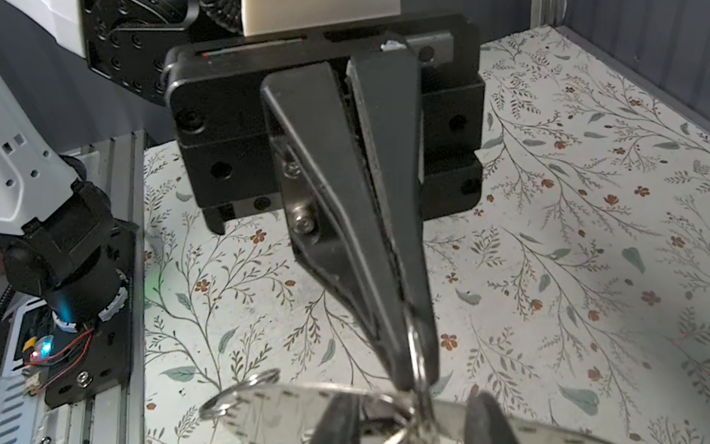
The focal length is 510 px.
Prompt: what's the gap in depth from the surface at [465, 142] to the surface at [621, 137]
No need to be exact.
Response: 45 centimeters

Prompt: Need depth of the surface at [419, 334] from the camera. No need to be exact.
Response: 11 centimeters

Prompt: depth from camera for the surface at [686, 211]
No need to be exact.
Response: 54 centimeters

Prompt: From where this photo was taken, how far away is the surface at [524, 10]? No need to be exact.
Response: 88 centimeters

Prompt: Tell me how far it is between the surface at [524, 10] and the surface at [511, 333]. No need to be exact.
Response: 64 centimeters

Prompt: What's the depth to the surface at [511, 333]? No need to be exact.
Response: 49 centimeters

